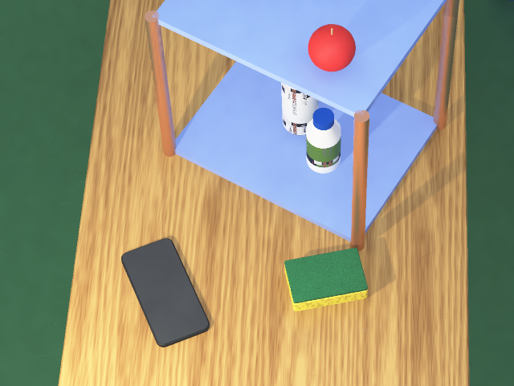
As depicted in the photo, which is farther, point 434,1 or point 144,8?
point 144,8

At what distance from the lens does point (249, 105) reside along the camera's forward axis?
248.9 centimetres

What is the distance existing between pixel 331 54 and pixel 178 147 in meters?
0.424

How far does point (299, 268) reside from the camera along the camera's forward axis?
2312 millimetres

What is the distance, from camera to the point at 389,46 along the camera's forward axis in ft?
7.088

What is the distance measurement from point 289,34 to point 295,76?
0.068 meters

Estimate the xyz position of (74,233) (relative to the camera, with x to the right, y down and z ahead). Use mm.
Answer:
(-380, 84, 3480)

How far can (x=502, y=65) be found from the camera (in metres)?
3.681

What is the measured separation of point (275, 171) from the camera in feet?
7.951

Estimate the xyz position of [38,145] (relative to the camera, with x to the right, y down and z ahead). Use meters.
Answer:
(-0.469, -0.101, 3.605)

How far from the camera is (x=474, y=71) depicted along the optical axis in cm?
367.4

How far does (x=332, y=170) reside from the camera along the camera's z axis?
7.942 feet

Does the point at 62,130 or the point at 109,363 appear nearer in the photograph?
the point at 109,363

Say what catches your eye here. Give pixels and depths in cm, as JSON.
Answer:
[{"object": "sponge", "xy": [325, 279], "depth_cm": 230.1}]

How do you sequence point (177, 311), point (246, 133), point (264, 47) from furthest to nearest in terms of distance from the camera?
1. point (246, 133)
2. point (177, 311)
3. point (264, 47)

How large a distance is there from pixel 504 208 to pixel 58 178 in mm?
942

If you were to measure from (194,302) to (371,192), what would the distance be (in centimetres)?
30.5

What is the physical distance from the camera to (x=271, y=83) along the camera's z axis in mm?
2511
